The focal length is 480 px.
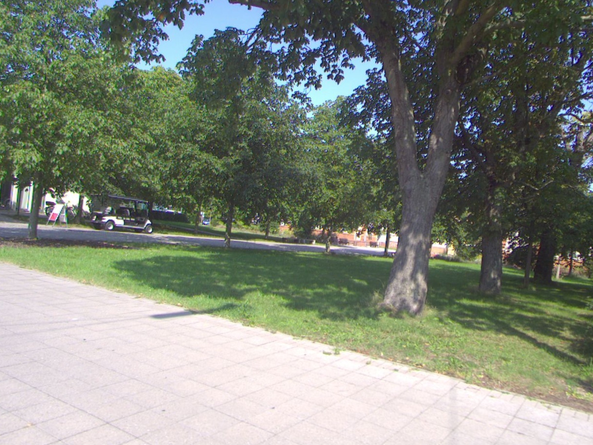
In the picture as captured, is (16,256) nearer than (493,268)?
Yes

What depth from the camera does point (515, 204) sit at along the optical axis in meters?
12.6

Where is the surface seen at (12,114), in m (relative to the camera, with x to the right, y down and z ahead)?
(-7.25, -2.66, 13.48)

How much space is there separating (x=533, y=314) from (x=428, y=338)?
4.83 m

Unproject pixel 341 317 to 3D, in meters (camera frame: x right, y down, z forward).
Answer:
(0.71, 1.41, 7.38)

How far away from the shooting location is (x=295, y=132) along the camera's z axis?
2208 centimetres

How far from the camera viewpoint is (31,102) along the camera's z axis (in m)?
13.2

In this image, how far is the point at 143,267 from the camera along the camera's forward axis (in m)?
11.5

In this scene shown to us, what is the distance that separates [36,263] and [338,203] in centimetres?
1814

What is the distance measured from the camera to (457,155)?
1501cm

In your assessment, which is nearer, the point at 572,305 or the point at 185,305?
the point at 185,305

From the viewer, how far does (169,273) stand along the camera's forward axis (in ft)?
36.1

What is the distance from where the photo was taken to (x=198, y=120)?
2172 cm

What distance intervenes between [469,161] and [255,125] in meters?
9.21

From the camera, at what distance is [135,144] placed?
15.7 meters

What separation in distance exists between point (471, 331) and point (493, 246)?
20.5 feet

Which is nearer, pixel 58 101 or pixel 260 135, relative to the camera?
pixel 58 101

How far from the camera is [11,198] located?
33.8m

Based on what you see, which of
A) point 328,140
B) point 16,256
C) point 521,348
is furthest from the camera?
point 328,140

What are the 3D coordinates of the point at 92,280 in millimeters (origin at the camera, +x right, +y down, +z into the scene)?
(-3553, 1002, 8909)

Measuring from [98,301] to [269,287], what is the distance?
3.78m

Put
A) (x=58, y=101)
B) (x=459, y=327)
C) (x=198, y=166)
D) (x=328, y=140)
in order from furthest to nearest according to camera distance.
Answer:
(x=328, y=140), (x=198, y=166), (x=58, y=101), (x=459, y=327)

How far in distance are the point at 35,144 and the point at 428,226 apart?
10999mm
